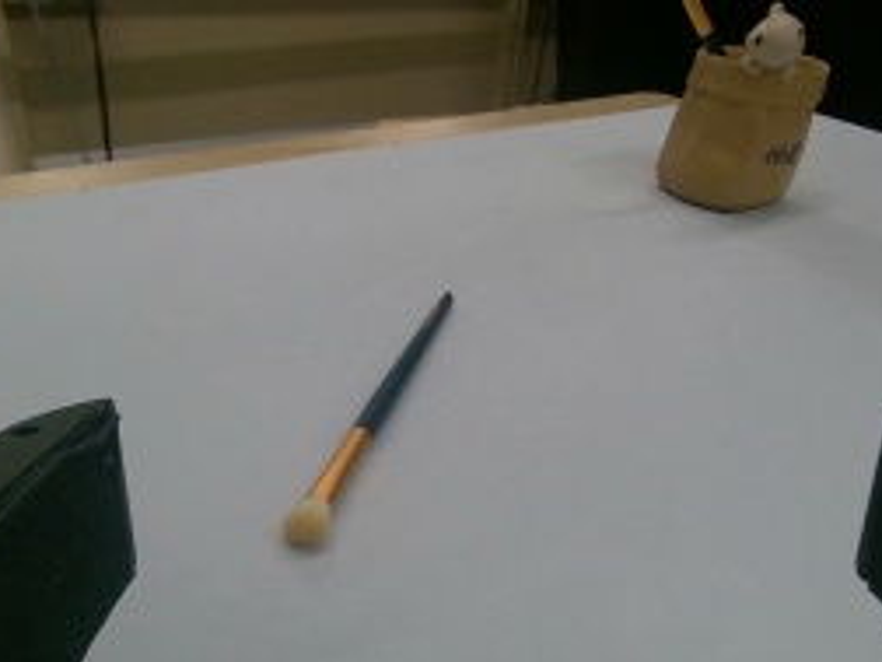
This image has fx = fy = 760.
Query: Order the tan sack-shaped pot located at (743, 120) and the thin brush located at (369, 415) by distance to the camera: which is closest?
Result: From the camera's viewpoint, the closer of the tan sack-shaped pot located at (743, 120) and the thin brush located at (369, 415) is the thin brush.
